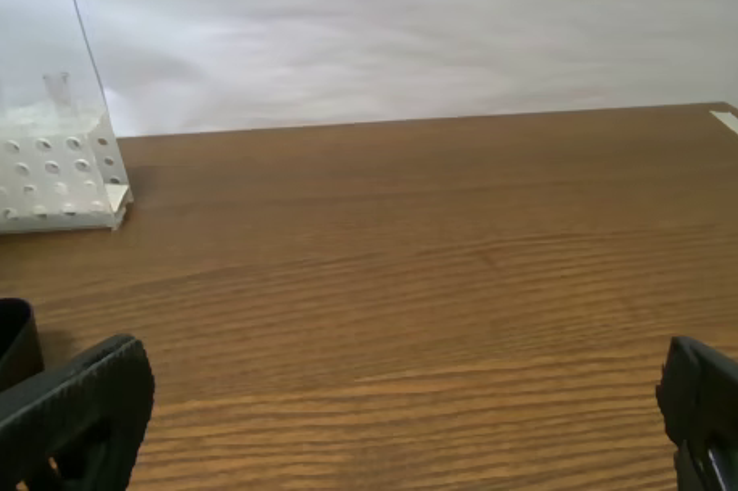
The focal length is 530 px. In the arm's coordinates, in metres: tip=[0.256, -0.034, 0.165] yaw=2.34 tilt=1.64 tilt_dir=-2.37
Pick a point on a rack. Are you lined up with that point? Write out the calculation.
Rack: at (4, 173)
Spot straight below the gripper: below the picture
Offset right in the picture ≈ -0.330 m
Offset up in the picture ≈ 0.269 m
Picture right, in the arm's axes = (cos(yaw), sin(yaw)) = (cos(2.34), sin(2.34)) = (-0.696, 0.718)
Picture up, in the arm's axes = (-sin(yaw), cos(yaw)) = (-0.718, -0.696)
Move = offset right * picture right + offset up * picture up = -0.330 * (-0.696, 0.718) + 0.269 * (-0.718, -0.696) = (0.037, -0.424) m
New position = tip + move = (0.256, -0.034) + (0.037, -0.424) = (0.293, -0.458) m
Distance to move = sqrt(0.037^2 + (-0.424)^2) = 0.426 m
Lined up (within 0.02 m)? 0.426 >= 0.02, so no
